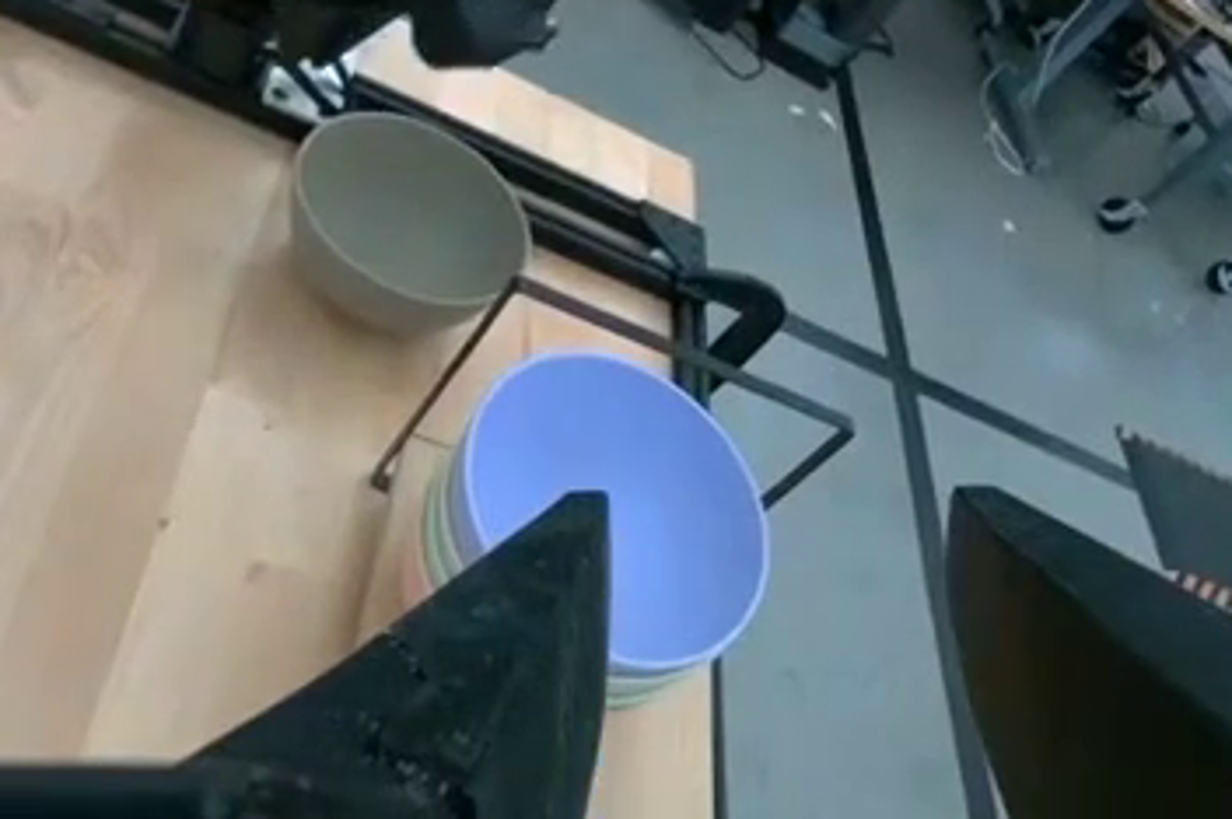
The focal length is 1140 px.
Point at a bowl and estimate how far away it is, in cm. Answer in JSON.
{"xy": [407, 225], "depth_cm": 72.6}
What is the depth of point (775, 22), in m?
3.161
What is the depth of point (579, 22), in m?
2.794
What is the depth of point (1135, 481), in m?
2.879
